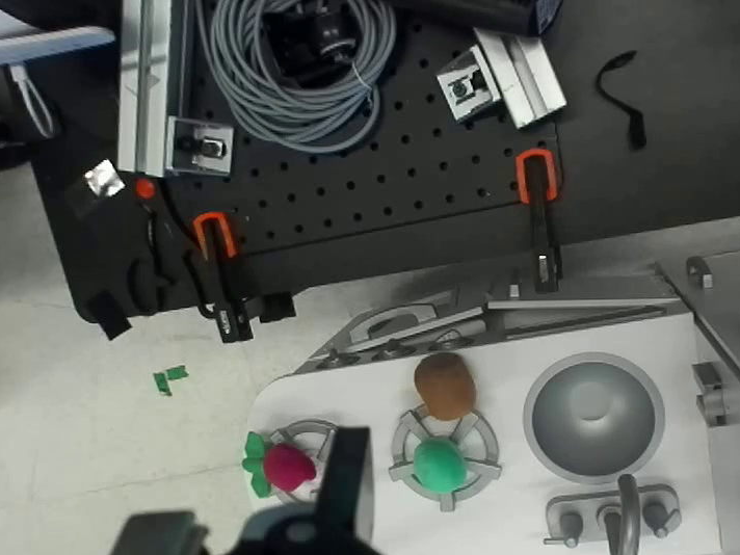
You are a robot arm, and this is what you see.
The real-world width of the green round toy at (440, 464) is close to 5.8 centimeters.
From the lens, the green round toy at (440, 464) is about 85.8 centimeters away.
